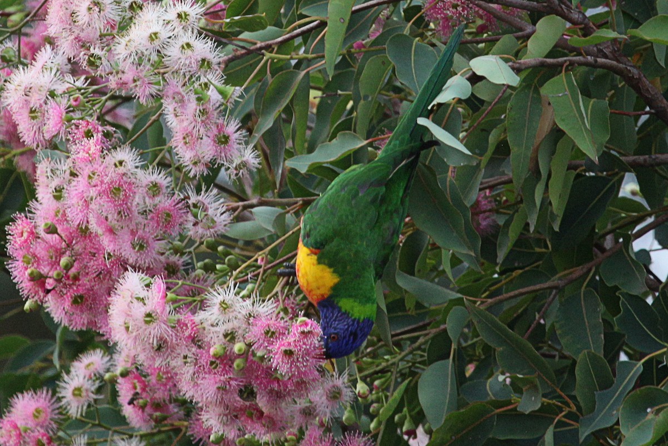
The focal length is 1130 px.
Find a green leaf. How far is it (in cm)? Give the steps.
Position in the image: (523, 130)
Opposite edges: (516, 188), (527, 86)
Span in pixels = √((527 − 516)² + (188 − 86)²) = 103 px
Real span ≈ 8.0 cm
Depth = focal length × real span ÷ span in pixels = 1130 × 8.0 ÷ 103 = 87.8 cm
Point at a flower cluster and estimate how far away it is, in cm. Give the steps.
Position in the image: (101, 226)
Opposite edges: (15, 280), (170, 182)
Span in pixels = √((170 − 15)² + (280 − 182)²) = 183 px
Real span ≈ 14.8 cm
Depth = focal length × real span ÷ span in pixels = 1130 × 14.8 ÷ 183 = 91.4 cm
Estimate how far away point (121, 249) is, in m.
0.89
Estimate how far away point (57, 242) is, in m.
0.92
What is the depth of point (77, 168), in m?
0.90
